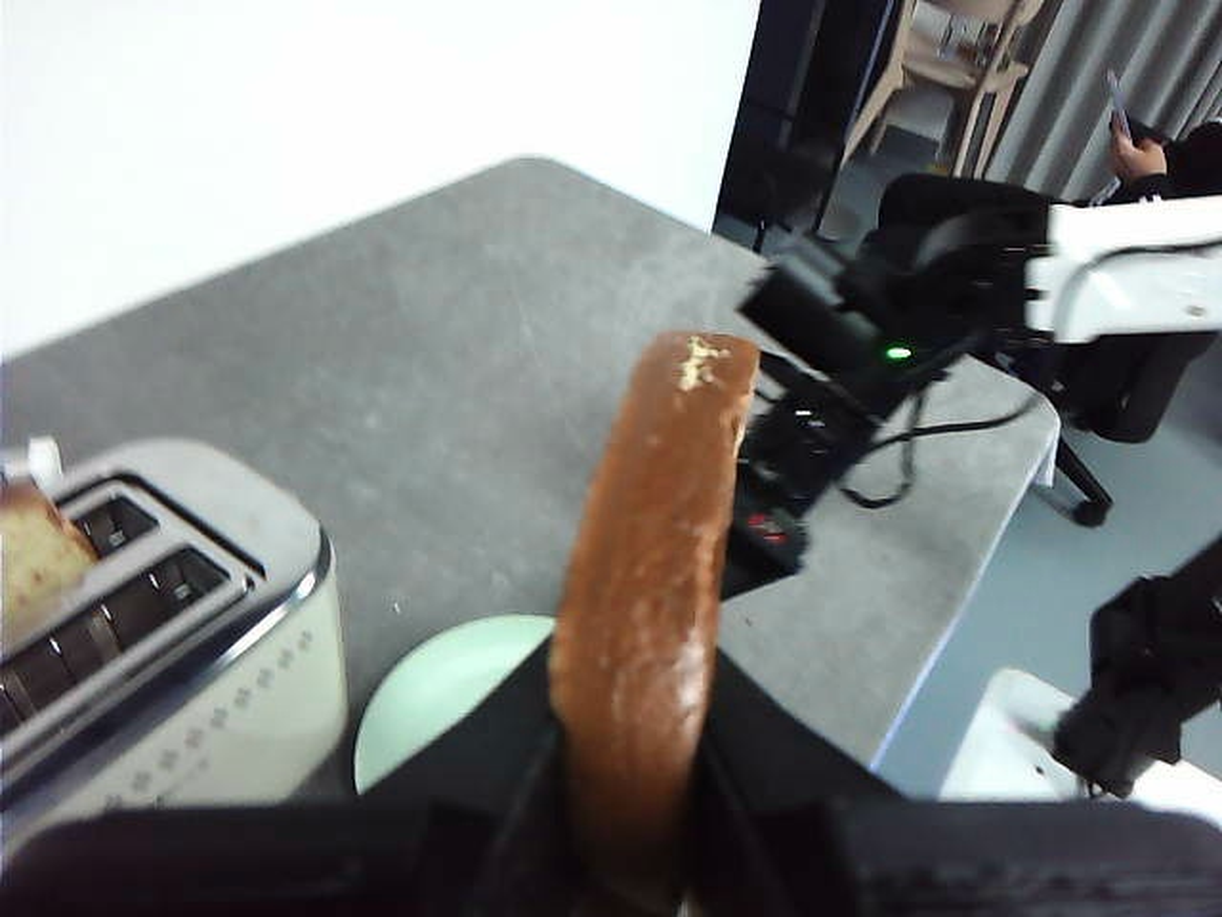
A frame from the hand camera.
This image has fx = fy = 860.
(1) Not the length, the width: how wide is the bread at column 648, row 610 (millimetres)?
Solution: 17
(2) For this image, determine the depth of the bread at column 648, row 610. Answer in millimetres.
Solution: 84
